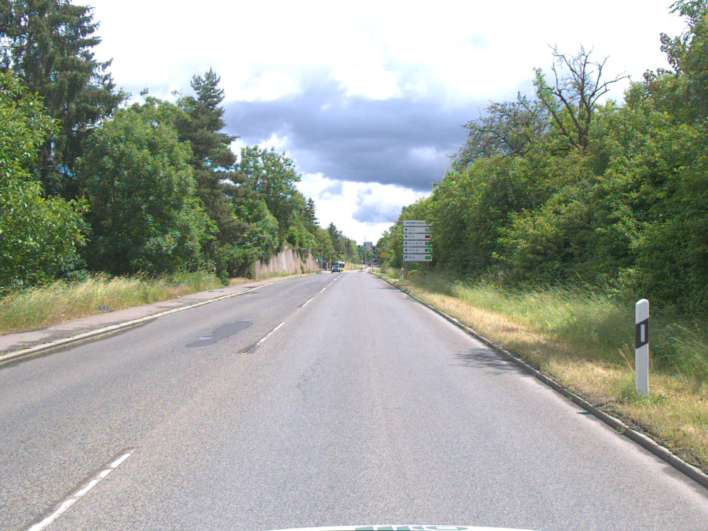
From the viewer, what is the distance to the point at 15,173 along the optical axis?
57.8ft

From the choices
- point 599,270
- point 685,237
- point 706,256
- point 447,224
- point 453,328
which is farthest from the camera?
point 447,224

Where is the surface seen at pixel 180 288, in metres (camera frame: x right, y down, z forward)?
(-8.14, 1.02, 33.77)

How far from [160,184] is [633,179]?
2051cm

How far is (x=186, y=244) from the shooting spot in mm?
33761

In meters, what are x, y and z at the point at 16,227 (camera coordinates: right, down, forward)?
(-8.70, -0.94, 18.69)

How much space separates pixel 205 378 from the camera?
962 cm

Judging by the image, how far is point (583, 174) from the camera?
29735 mm

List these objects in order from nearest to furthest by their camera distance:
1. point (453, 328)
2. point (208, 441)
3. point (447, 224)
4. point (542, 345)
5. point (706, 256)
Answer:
point (208, 441)
point (542, 345)
point (706, 256)
point (453, 328)
point (447, 224)

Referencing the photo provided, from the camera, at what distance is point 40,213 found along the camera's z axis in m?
19.2

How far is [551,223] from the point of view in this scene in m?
26.2

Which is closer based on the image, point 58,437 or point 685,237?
point 58,437

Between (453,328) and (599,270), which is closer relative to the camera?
(453,328)

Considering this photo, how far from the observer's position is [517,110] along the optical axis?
43780 millimetres

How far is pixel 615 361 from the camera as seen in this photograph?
34.2ft

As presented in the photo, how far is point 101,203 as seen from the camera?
36.6 meters

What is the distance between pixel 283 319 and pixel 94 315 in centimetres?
709

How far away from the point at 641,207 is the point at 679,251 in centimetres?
498

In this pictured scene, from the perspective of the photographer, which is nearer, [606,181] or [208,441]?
[208,441]

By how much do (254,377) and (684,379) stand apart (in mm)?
5622

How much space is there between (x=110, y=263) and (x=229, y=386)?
25.6 meters

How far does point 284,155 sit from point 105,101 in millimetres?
40317

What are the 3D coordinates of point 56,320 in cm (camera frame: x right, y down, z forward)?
(-806, 142, 1960)
